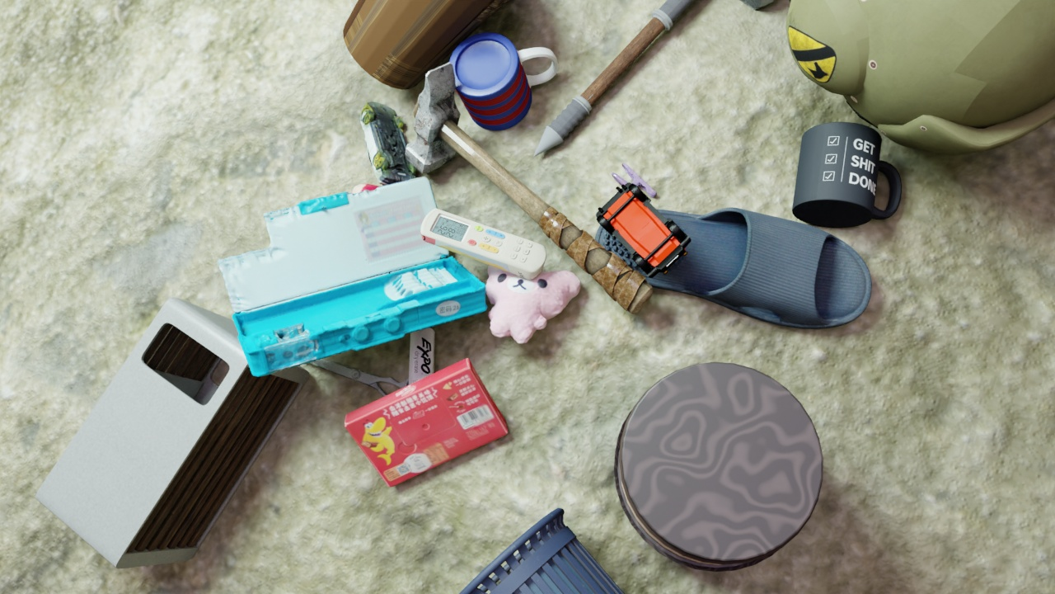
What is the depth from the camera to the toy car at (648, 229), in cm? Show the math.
Edge pixels: (610, 199), (674, 263)
Actual size across the line of sight ≈ 8.4 cm
Apparent size = √((674 - 610)² + (263 - 199)²) = 91 px
Focal length ≈ 760 px
Depth = focal length · actual size / apparent size = 760 · 8.4 / 91 = 70.2 cm
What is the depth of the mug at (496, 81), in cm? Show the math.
Edge pixels: (449, 61), (556, 60)
Actual size across the line of sight ≈ 11.6 cm
Apparent size = √((556 - 449)² + (61 - 60)²) = 107 px
Depth = focal length · actual size / apparent size = 760 · 11.6 / 107 = 82.4 cm
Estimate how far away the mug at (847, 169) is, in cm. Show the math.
Edge pixels: (795, 185), (902, 185)
Actual size across the line of sight ≈ 10.2 cm
Apparent size = 902 - 795 = 107 px
Depth = focal length · actual size / apparent size = 760 · 10.2 / 107 = 72.4 cm
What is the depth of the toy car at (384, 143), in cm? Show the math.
Edge pixels: (376, 102), (395, 182)
Actual size across the line of sight ≈ 9.2 cm
Apparent size = √((395 - 376)² + (182 - 102)²) = 82 px
Depth = focal length · actual size / apparent size = 760 · 9.2 / 82 = 85.3 cm
